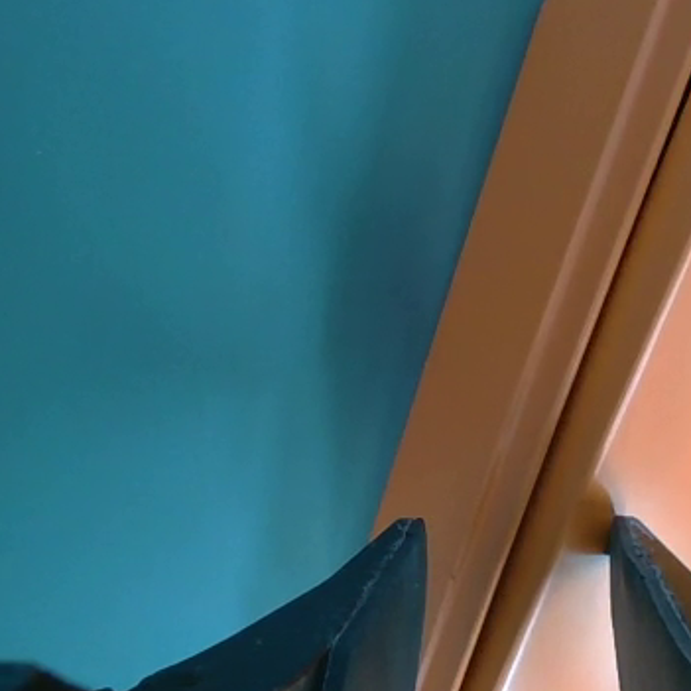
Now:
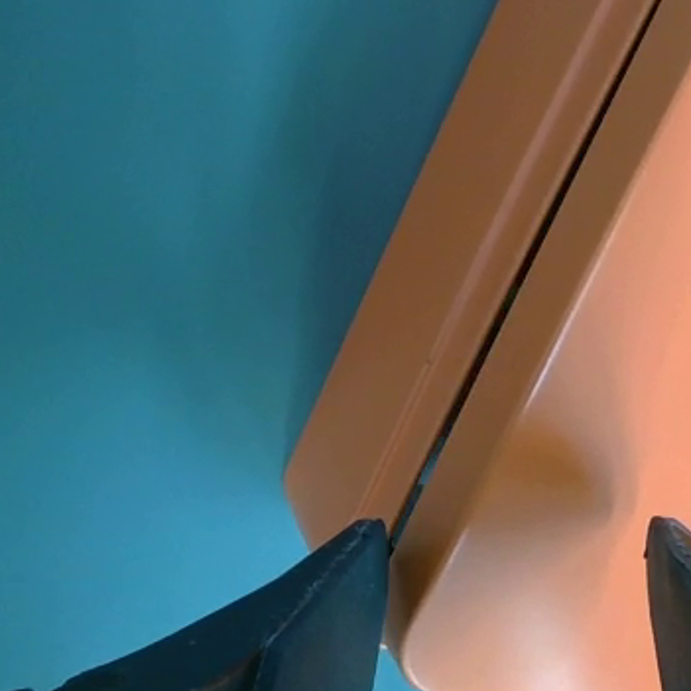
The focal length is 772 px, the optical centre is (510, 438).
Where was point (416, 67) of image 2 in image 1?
[346, 266]
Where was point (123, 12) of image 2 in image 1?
[44, 283]
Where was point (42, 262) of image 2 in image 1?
[3, 519]
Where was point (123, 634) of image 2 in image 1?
out of view
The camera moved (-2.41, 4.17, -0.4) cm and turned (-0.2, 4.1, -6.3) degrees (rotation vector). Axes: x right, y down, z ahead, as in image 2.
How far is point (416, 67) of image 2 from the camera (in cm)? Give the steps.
Match in image 1: (346, 266)
Lens distortion: small
Corrected for the turn = (346, 266) rotated by (0.2, -4.1, 6.3) degrees = (308, 240)
Parallax in y = 240 - 67 = 173 px
Pixels from centre = 240 - 438 = -198 px
Depth = (focal length · move down - pixels from centre · move ahead) / parallax = (772 · 4.17 - (-198) · (-0.4)) / 173 = (3219.24 - 79.2) / 173 = 3140.04 / 173 = 18.2 cm
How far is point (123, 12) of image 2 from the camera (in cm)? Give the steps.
Match in image 1: (44, 283)
Lens distortion: small
Corrected for the turn = (44, 283) rotated by (0.2, -4.1, 6.3) degrees = (-14, 217)
Parallax in y = 217 - 12 = 205 px
Pixels from centre = 217 - 438 = -221 px
Depth = (focal length · move down - pixels from centre · move ahead) / parallax = (772 · 4.17 - (-221) · (-0.4)) / 205 = (3219.24 - 88.4) / 205 = 3130.84 / 205 = 15.3 cm
